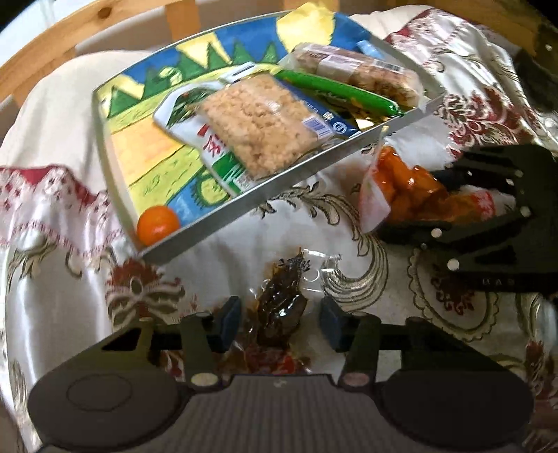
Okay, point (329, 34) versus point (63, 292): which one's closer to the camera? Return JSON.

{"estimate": "point (63, 292)"}

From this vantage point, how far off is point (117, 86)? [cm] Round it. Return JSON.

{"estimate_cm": 23}

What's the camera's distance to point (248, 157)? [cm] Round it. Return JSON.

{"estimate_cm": 18}

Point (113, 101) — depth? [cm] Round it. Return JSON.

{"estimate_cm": 23}

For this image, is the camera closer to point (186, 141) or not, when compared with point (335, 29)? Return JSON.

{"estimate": true}

